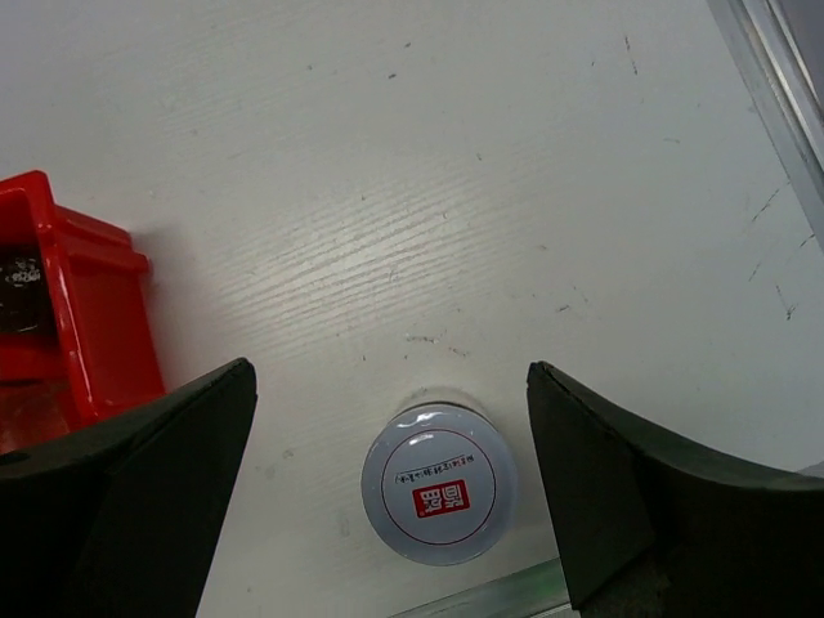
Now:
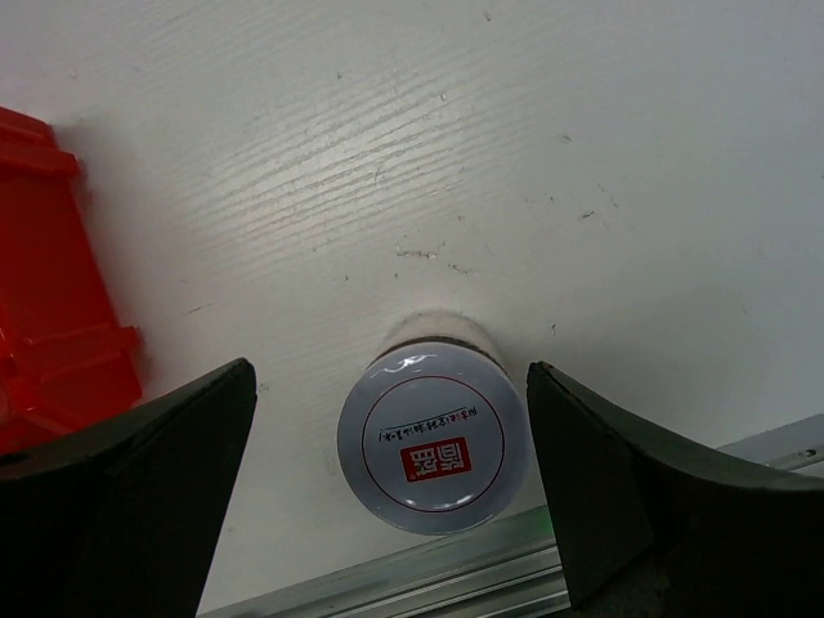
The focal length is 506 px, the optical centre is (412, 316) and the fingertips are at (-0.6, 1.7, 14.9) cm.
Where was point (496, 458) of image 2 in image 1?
[489, 498]
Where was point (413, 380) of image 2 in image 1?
[423, 432]
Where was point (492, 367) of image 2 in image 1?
[486, 424]
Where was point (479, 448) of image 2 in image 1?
[476, 489]
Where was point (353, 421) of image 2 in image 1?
[374, 467]
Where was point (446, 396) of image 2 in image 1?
[449, 446]
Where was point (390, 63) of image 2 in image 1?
[403, 190]
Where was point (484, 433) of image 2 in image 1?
[480, 476]
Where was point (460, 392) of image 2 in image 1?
[460, 442]
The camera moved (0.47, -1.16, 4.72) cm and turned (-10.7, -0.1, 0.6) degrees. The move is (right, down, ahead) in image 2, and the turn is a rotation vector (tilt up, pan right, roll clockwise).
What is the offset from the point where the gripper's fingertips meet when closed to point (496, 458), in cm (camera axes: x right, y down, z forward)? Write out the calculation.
Match in image 1: (489, 498)
Lens distortion: small
With the camera's turn undone = (489, 498) rotated by (10.7, 0.1, -0.6) degrees = (488, 396)
Parallax in y = 396 - 458 = -62 px
Pixels from centre = 396 - 316 = 80 px
Depth = (focal length × move down - pixels from centre × move ahead) / parallax = (506 × (-1.16) - 80 × 4.72) / (-62) = (-586.96 - 377.6) / (-62) = -964.56 / (-62) = 15.6 cm
Right of the camera = (x - centre x) × depth / focal length = (496 - 412) × 15.6 / 506 = 2.6 cm
Down from the camera = (y - centre y) × depth / focal length = (458 - 316) × 15.6 / 506 = 4.4 cm
From the fingertips = (right, down, depth) - fingertips = (2.6, 4.4, 15.6) - (-0.6, 1.7, 14.9) = (3.2, 2.7, 0.7) cm
If I closed now, would that point be between the fingertips? no
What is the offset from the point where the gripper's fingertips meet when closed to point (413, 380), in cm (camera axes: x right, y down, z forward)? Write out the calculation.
Match in image 1: (423, 432)
Lens distortion: small
With the camera's turn undone = (423, 432) rotated by (10.7, 0.1, -0.6) degrees = (424, 335)
Parallax in y = 335 - 380 = -45 px
Pixels from centre = 335 - 316 = 19 px
Depth = (focal length × move down - pixels from centre × move ahead) / parallax = (506 × (-1.16) - 19 × 4.72) / (-45) = (-586.96 - 89.68) / (-45) = -676.64 / (-45) = 15.0 cm
Right of the camera = (x - centre x) × depth / focal length = (413 - 412) × 15.0 / 506 = 0.0 cm
Down from the camera = (y - centre y) × depth / focal length = (380 - 316) × 15.0 / 506 = 1.9 cm
From the fingertips = (right, down, depth) - fingertips = (0.0, 1.9, 15.0) - (-0.6, 1.7, 14.9) = (0.6, 0.2, 0.1) cm
If I closed now, would that point be between the fingertips? yes
